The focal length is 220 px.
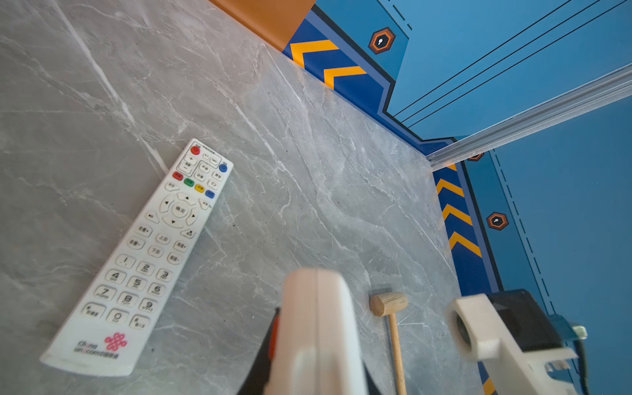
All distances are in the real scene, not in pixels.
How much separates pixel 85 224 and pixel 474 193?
817 mm

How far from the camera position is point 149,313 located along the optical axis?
164 mm

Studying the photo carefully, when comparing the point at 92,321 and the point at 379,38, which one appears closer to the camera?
the point at 92,321

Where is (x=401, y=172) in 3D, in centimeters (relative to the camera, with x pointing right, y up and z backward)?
(23.3, 4.8, -55.0)

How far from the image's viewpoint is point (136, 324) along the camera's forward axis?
0.156m

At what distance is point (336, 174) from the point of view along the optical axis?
386mm

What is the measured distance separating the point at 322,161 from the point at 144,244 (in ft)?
0.865

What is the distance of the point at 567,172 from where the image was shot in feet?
1.687

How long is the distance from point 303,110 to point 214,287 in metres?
0.286

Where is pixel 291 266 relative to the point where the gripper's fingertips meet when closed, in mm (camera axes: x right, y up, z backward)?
(-20, -34, -182)

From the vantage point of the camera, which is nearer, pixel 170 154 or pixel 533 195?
pixel 170 154

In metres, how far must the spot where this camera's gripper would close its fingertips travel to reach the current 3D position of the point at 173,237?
0.149

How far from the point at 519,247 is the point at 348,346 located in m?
0.712

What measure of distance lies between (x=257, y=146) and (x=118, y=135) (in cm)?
14.2

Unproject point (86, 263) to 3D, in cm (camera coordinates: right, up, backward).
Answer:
(-16.6, -4.9, -16.6)

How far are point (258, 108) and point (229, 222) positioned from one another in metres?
0.162

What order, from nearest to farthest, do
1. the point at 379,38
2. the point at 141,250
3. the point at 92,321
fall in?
the point at 92,321 → the point at 141,250 → the point at 379,38

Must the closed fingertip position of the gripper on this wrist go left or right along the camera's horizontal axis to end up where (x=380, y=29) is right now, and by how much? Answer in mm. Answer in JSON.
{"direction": "right", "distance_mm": 128}

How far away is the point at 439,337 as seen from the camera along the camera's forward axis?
1.446ft

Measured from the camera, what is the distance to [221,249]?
0.230 m

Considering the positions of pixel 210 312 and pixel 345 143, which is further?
pixel 345 143

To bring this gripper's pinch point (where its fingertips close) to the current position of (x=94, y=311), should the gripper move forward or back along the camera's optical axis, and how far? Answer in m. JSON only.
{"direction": "forward", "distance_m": 0.051}

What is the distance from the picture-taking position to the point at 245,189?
267 mm

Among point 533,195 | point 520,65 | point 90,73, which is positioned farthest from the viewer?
point 533,195

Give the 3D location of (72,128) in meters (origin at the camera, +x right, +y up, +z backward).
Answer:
(-0.195, 0.050, -0.183)

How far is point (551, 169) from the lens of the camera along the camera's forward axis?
53.6 centimetres

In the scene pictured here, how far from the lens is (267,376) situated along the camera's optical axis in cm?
6.1
